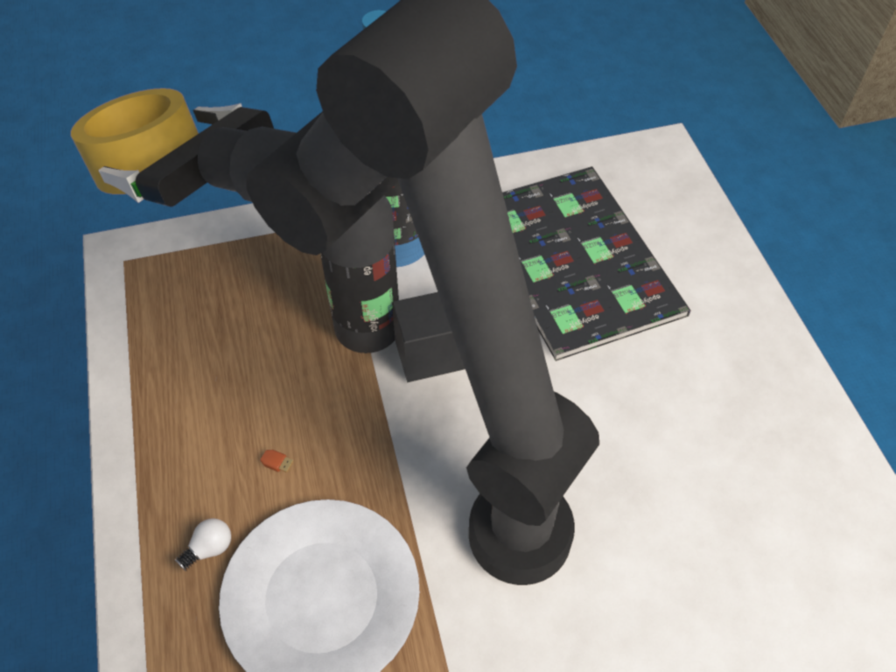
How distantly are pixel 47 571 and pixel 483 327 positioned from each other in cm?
155.0

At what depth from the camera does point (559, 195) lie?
1107mm

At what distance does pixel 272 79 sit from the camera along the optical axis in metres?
2.669

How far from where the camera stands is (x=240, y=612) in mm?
808

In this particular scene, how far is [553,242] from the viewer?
106.3cm

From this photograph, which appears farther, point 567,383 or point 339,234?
point 567,383

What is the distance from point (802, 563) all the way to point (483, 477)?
0.357 meters

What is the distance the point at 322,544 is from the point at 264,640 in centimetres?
10.3

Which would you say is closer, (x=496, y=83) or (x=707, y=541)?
(x=496, y=83)

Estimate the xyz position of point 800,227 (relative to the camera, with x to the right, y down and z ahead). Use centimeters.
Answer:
(92.8, -28.7, 232.8)

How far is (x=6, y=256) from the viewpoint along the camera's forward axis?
2.270 metres

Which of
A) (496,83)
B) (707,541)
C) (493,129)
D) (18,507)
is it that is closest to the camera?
(496,83)

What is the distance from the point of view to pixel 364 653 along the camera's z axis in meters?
0.789

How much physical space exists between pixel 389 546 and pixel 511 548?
4.62 inches

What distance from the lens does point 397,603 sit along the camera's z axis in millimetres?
813

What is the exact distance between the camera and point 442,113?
0.455m

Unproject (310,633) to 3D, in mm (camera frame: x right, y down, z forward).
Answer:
(-126, 271, 805)
